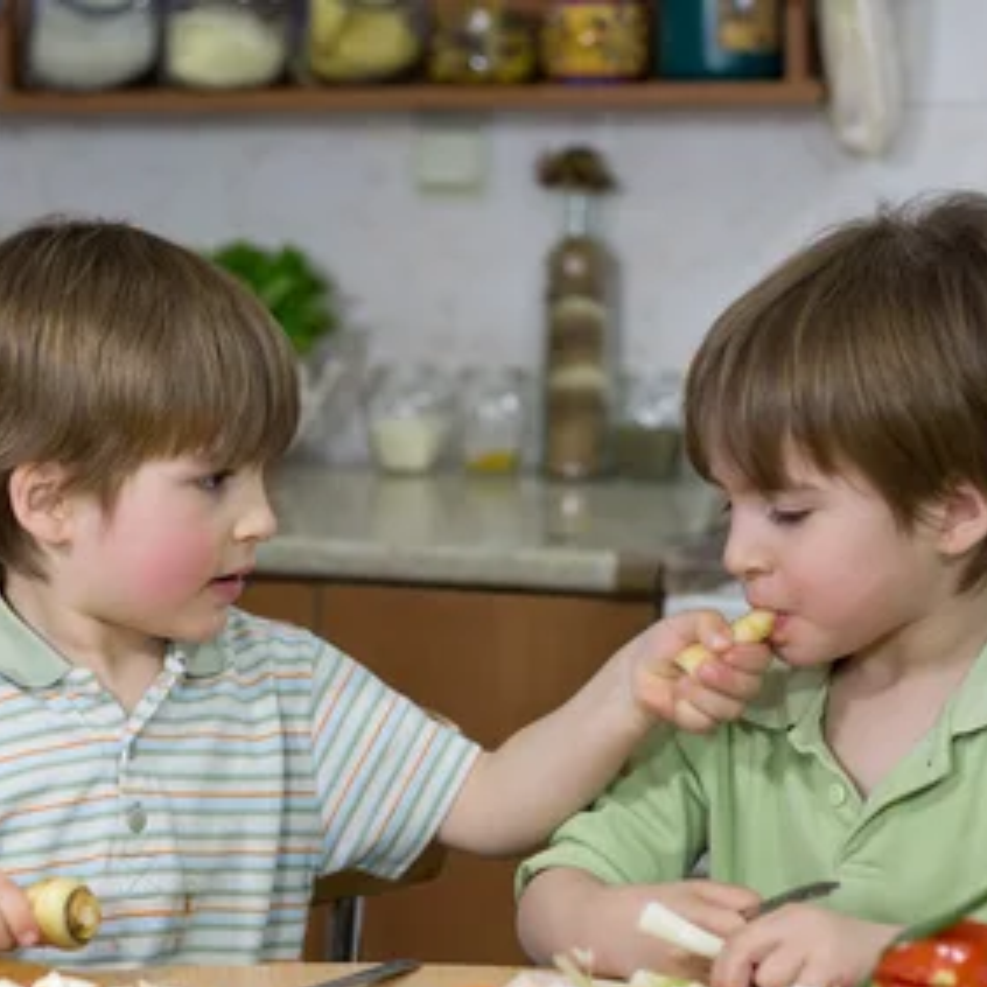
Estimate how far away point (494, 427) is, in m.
3.230
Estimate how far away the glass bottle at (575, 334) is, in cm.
317.6
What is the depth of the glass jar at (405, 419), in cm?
324.6
